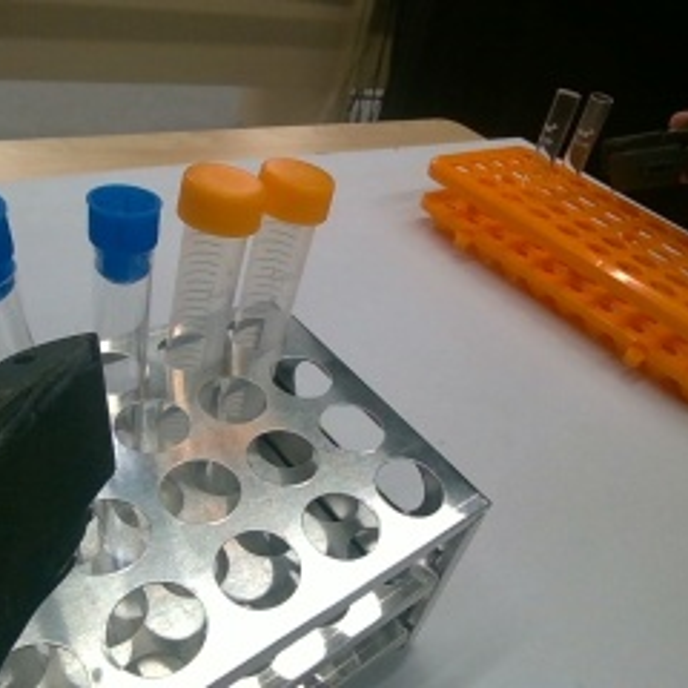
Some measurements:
If the blue cap near <124, 207> shifted slightly right in the frame, would the horizontal distance between the blue cap near <124, 207> and the orange-capped tube near <296, 182> shrink? Yes.
After turning the image a quarter turn counterclockwise, would the orange-capped tube near <296, 182> sit below or above the blue cap near <124, 207>? Above.
